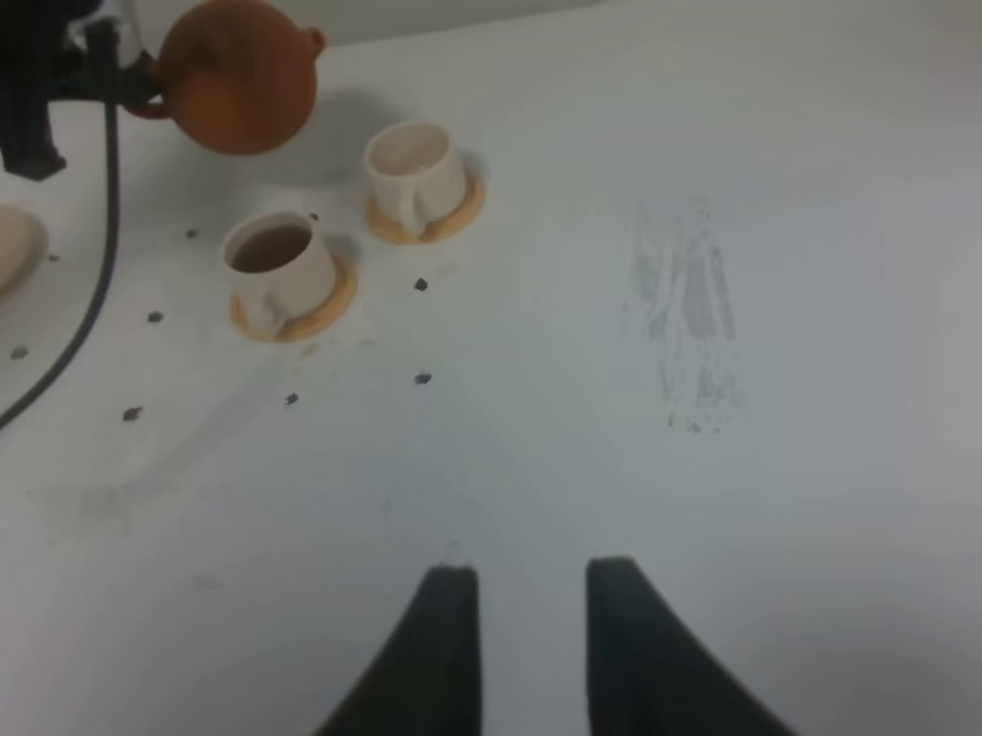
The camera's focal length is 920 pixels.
The gripper-frame move from the fingertips to the round orange-brown clay teapot seen at (x=233, y=72) is 5.0 inches left, 1.4 inches up and 14.9 inches forward.
